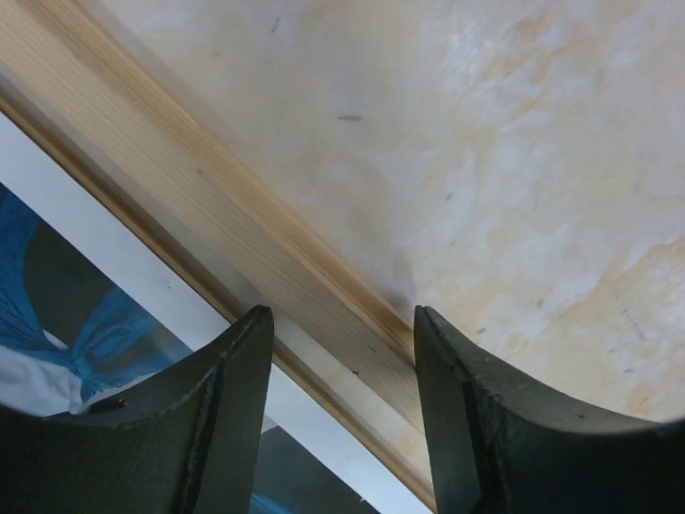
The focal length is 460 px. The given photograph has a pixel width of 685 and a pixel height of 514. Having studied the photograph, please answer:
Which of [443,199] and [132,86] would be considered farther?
[443,199]

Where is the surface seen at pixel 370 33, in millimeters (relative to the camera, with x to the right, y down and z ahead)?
(8, -63, 131)

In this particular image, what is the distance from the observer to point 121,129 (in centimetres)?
12.5

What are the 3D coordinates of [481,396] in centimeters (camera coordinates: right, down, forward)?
(2.4, 2.4, 7.9)

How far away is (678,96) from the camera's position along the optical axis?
0.463ft

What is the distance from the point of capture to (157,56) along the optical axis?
129 millimetres

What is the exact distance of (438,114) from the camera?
0.454 feet

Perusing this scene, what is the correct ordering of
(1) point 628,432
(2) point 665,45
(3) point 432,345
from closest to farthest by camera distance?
(1) point 628,432 < (3) point 432,345 < (2) point 665,45

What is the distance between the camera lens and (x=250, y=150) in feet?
0.453

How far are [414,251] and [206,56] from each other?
8.5cm

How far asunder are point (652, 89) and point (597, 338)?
0.084 m

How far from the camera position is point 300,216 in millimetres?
145

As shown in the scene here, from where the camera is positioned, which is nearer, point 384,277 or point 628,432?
point 628,432

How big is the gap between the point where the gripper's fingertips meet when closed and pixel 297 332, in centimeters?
1.6

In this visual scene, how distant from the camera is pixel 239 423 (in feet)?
0.339

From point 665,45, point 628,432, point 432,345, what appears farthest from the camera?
point 665,45

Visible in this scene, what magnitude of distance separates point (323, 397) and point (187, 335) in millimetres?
51

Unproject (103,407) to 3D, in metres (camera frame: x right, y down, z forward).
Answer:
(-0.038, 0.024, 0.073)

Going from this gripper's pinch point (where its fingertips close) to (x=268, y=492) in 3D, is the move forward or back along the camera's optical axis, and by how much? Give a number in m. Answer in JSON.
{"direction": "forward", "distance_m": 0.019}

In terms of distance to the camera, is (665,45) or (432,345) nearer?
(432,345)

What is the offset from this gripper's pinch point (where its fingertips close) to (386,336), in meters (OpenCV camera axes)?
(0.015, 0.006, 0.000)

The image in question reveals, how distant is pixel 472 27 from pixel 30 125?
127 mm

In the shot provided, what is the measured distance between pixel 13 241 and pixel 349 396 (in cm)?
11.5

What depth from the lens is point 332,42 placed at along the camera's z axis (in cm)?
13.1

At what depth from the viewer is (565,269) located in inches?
6.15

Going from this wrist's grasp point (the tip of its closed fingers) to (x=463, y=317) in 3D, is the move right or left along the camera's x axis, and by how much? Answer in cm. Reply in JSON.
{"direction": "right", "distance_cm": 4.2}

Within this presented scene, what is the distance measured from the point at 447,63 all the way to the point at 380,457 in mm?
134
